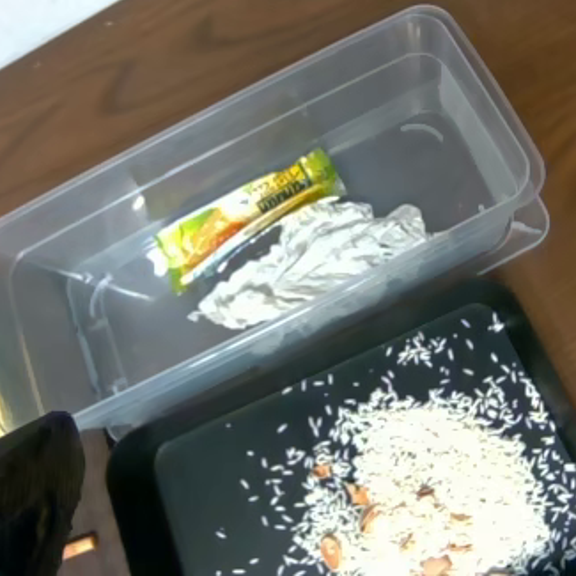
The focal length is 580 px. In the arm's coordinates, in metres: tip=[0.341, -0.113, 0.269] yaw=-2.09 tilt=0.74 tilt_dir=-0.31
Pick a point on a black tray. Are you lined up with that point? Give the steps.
Black tray: at (179, 498)
Where the gripper would land, going straight down: (442, 439)
Gap right in the image ≈ -0.170 m
Gap up in the image ≈ -0.039 m
Image right, in the arm's axes = (cos(yaw), sin(yaw)) = (cos(-2.09), sin(-2.09)) = (-0.496, -0.868)
Image up, in the arm's axes = (-sin(yaw), cos(yaw)) = (0.868, -0.496)
Move = gap right × image right + gap up × image up = -0.170 × (-0.496, -0.868) + (-0.039) × (0.868, -0.496) = (0.050, 0.167) m
Goal = tip + move = (0.341, -0.113) + (0.050, 0.167) = (0.391, 0.054) m
Distance to move = √(0.050² + 0.167²) = 0.174 m
Lined up (within 0.02 m)? 0.174 ≥ 0.02, so no
